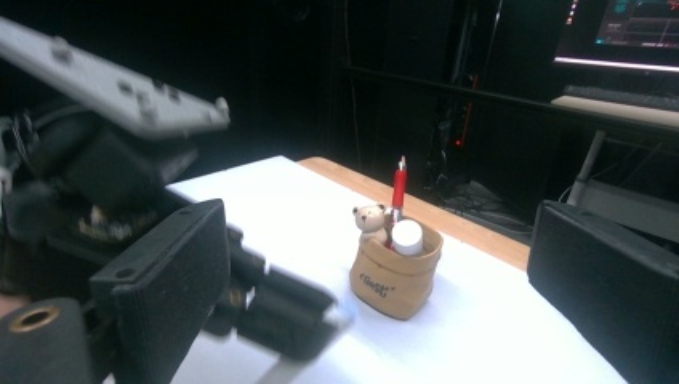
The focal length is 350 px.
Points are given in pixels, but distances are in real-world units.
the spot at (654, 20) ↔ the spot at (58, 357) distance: 1716 millimeters
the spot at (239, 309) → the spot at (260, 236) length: 304 millimeters
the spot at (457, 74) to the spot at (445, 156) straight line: 479 millimeters
